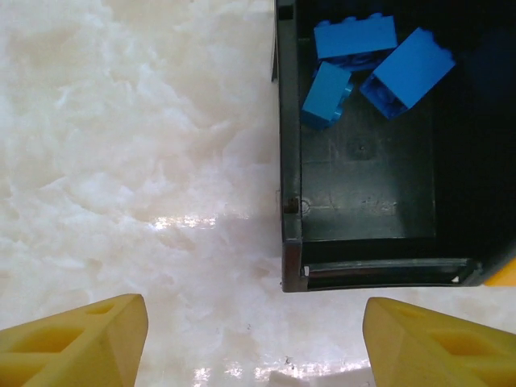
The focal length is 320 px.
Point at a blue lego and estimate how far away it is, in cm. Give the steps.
Position in the image: (355, 44)
Opposite edges: (317, 48), (396, 38)
Apparent size = √((396 − 317)² + (48 − 38)²) = 80 px
Actual size ≈ 4.8 cm
Distance = focal length × actual size ÷ apparent size = 320 × 4.8 ÷ 80 = 19.2 cm
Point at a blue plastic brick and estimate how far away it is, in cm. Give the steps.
Position in the image: (418, 64)
Opposite edges: (389, 56), (426, 92)
Apparent size = √((426 − 389)² + (92 − 56)²) = 52 px
Actual size ≈ 3.1 cm
Distance = focal length × actual size ÷ apparent size = 320 × 3.1 ÷ 52 = 19.1 cm
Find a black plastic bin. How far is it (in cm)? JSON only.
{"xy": [401, 201], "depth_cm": 22.0}
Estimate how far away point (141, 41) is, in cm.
22.7
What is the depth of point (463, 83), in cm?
18.3
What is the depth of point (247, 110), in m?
0.225
